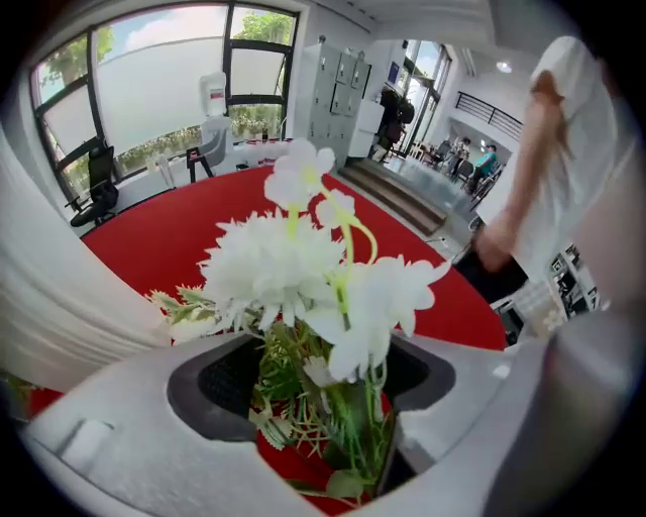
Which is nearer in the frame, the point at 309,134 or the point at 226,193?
the point at 226,193

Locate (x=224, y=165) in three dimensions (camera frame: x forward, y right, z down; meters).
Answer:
(1.486, -1.115, -1.077)

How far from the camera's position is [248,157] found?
5.629ft

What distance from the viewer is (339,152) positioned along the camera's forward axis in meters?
2.267

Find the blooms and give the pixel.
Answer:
(293,263)

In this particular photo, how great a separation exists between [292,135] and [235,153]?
0.944 m

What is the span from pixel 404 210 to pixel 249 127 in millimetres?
2644

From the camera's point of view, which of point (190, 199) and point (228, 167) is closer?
point (190, 199)

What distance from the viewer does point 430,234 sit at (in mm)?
1679

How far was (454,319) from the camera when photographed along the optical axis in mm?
149

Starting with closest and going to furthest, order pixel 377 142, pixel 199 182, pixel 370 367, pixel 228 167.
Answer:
1. pixel 370 367
2. pixel 199 182
3. pixel 228 167
4. pixel 377 142

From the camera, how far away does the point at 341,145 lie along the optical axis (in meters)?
2.177

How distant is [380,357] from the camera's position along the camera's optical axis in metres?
0.071

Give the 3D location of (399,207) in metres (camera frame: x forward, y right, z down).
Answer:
(1.894, 1.097, -0.660)

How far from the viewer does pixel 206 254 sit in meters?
0.157

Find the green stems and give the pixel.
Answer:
(352, 414)

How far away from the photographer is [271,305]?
0.268 ft

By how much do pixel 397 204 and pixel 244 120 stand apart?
2.595 meters
